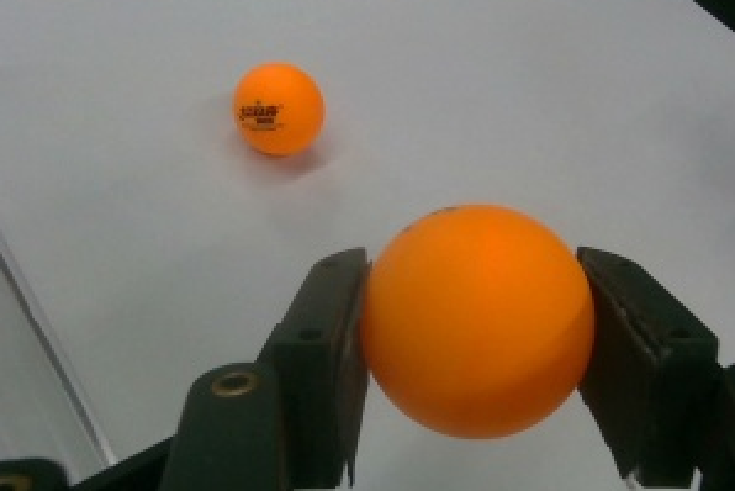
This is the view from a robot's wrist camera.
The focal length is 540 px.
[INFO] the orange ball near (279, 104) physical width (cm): 3.7
